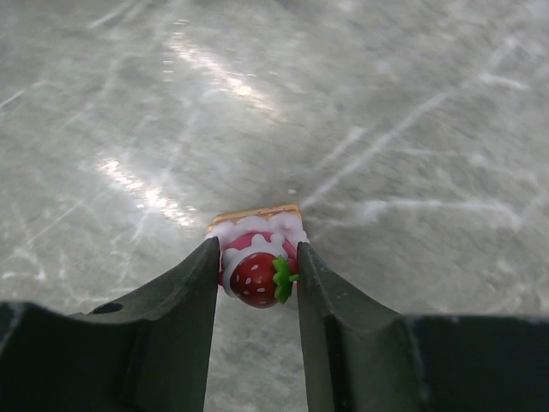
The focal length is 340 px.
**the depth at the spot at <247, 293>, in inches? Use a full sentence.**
The estimated depth of the spot at <247, 293> from the camera is 5.5 in.

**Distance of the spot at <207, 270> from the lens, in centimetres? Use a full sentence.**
Along the camera's viewing axis, the spot at <207, 270> is 11.3 cm out.

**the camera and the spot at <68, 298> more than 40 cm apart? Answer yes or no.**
no

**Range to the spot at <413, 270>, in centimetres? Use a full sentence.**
The camera sees the spot at <413, 270> at a depth of 20.1 cm.

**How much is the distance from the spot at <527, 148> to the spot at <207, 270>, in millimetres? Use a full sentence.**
As the crow flies, the spot at <527, 148> to the spot at <207, 270> is 194 mm.

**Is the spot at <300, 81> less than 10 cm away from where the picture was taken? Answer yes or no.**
no

